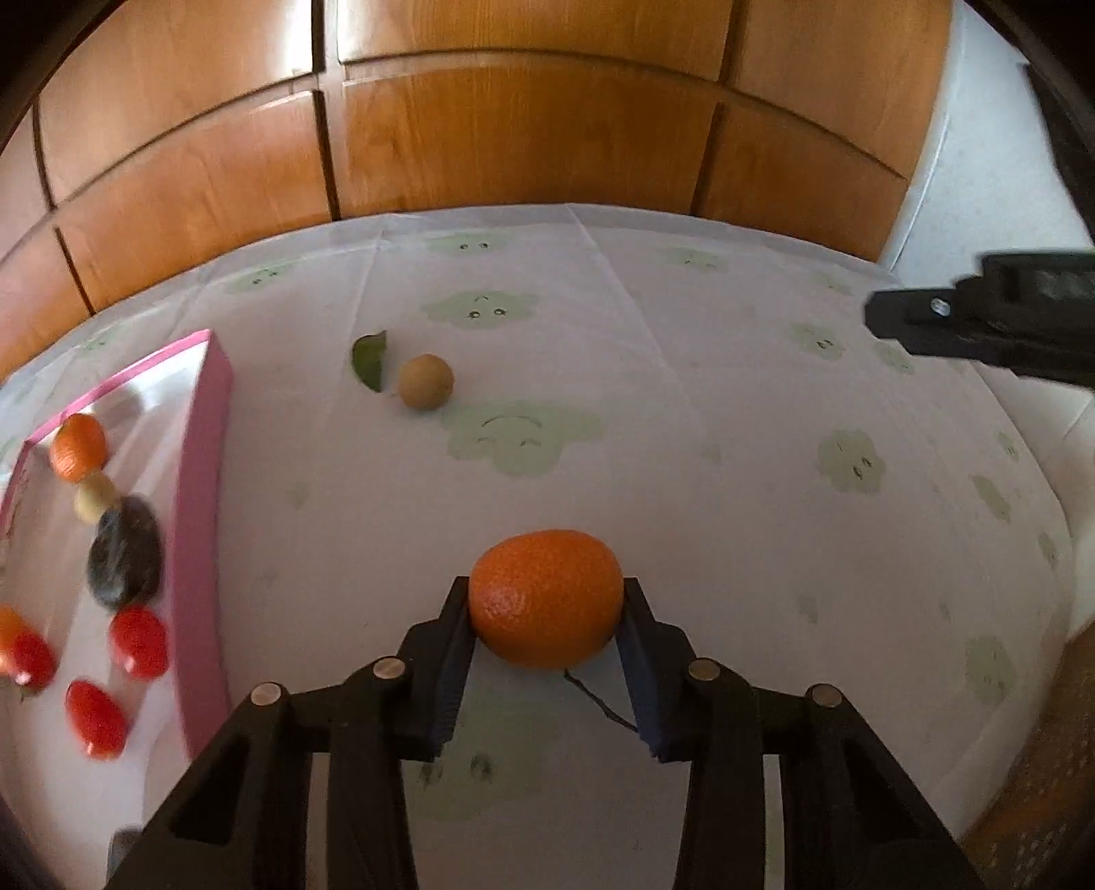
estimated width of the pale round fruit at x=428, y=378 = 2.4 centimetres
